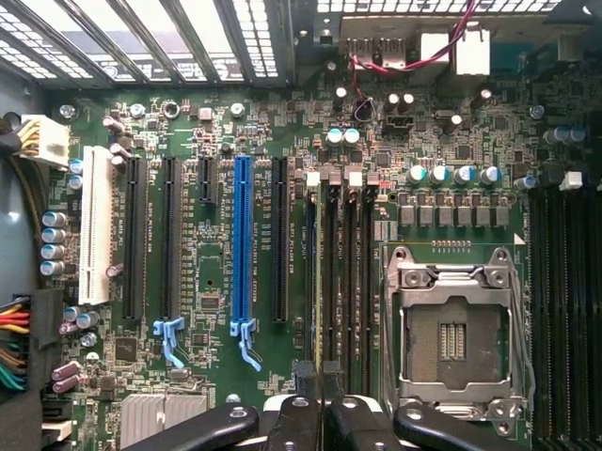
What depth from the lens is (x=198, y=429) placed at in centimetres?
7.9

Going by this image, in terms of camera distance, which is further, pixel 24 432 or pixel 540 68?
pixel 540 68

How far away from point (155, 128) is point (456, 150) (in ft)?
0.569

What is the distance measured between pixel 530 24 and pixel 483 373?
0.183 metres

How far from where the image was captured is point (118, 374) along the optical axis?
0.683 ft

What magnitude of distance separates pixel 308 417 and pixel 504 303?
0.500 ft

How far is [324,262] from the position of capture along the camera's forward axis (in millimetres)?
207

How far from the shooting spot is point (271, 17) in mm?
148

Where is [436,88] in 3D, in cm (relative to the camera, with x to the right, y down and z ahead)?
(7.7, -8.0, 20.9)

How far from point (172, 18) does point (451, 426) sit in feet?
0.559

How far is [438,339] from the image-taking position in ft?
0.665

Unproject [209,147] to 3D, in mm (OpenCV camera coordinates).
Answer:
(-52, -47, 213)

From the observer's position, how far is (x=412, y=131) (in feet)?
0.692

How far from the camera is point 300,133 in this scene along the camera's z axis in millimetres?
212

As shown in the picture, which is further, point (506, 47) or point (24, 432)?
point (506, 47)

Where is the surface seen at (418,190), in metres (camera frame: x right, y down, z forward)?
(0.066, -0.022, 0.209)

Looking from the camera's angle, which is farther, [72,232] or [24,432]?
[72,232]

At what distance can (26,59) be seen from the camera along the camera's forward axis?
18.3cm

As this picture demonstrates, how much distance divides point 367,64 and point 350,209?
0.078 meters

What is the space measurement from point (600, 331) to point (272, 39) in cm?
23.0

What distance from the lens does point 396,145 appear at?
21.1 centimetres
